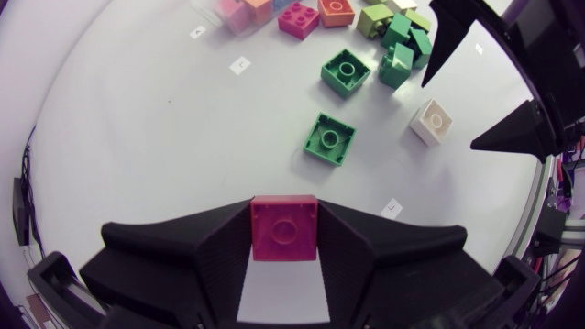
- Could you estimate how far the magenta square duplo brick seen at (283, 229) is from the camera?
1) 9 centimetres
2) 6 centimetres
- 1) 9 centimetres
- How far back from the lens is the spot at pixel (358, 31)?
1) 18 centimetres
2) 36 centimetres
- 1) 18 centimetres
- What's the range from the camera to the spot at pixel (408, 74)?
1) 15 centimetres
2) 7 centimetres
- 1) 15 centimetres
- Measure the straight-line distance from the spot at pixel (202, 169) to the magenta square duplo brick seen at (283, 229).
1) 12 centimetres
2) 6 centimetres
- 1) 12 centimetres
